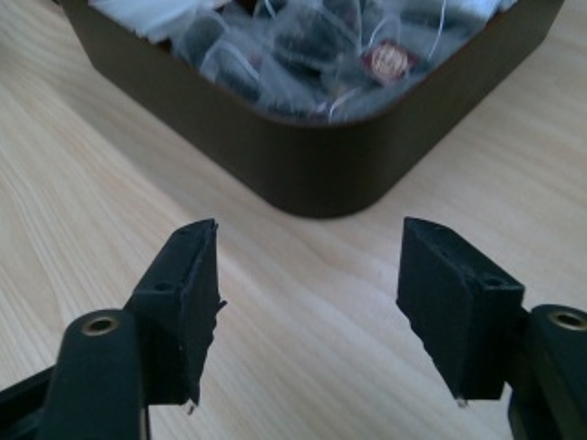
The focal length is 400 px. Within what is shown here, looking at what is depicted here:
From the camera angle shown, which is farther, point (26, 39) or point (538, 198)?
point (26, 39)

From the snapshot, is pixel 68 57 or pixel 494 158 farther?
pixel 68 57

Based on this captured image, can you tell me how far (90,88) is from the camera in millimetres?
265

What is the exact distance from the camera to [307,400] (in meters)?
0.152

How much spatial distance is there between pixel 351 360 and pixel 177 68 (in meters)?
0.146

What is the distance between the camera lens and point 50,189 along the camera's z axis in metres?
0.216

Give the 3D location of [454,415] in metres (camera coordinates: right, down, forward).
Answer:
(0.058, 0.071, 0.148)

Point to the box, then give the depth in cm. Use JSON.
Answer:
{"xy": [320, 173], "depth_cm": 16.7}

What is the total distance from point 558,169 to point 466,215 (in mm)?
59

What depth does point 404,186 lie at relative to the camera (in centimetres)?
20.7

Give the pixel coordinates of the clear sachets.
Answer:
(301,46)

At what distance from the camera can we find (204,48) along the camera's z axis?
192mm

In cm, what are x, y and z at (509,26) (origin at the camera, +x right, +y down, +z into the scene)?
(10.4, -9.4, 19.7)

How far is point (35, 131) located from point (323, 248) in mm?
198

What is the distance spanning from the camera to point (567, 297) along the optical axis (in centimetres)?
17.1

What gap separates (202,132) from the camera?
0.668ft

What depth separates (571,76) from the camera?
0.816 feet

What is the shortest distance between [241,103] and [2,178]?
0.164m
